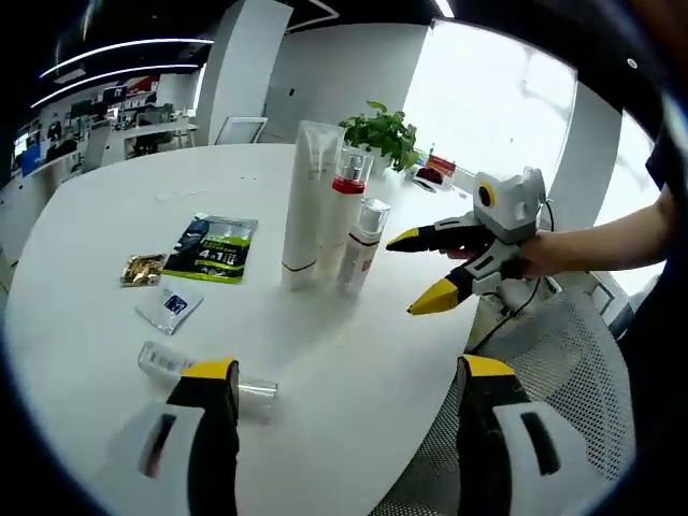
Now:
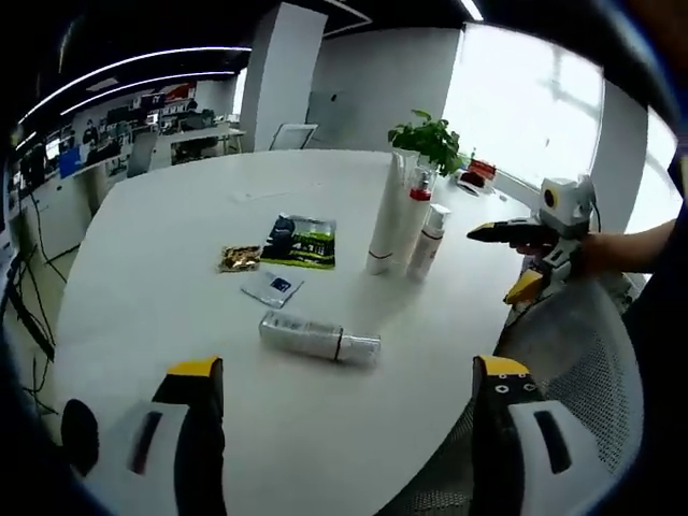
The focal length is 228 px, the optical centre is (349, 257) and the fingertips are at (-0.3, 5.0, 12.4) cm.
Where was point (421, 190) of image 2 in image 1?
[351, 180]
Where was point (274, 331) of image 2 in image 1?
[151, 369]
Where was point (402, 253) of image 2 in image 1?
[327, 263]
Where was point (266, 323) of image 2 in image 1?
[142, 358]
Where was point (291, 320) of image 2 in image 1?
[169, 357]
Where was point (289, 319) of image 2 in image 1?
[166, 355]
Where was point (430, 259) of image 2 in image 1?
[363, 271]
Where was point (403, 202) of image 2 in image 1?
[323, 197]
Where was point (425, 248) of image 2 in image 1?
[355, 257]
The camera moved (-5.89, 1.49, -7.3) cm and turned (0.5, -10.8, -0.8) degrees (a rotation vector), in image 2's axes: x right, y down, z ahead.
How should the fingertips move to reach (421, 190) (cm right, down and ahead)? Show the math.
Same point in image 1: (351, 180)
Lens distortion: too large to triangulate
Depth by eye ≈ 31.8 cm
Right of the camera ≈ 10.9 cm
Down from the camera ≈ -10.0 cm
Offset = (right, down, depth) - fingertips = (10.9, -10.0, 31.8) - (-0.3, 5.0, 12.4) = (11.2, -15.0, 19.4) cm
Is that point where the fingertips would close? no
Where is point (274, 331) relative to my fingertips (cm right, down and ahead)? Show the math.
Same point in image 1: (151, 369)
Lens distortion: too large to triangulate
Depth by eye ≈ 20.9 cm
Right of the camera ≈ -7.4 cm
Down from the camera ≈ 7.4 cm
Offset = (right, down, depth) - fingertips = (-7.4, 7.4, 20.9) - (-0.3, 5.0, 12.4) = (-7.1, 2.4, 8.5) cm
Is that point where the fingertips would close? no
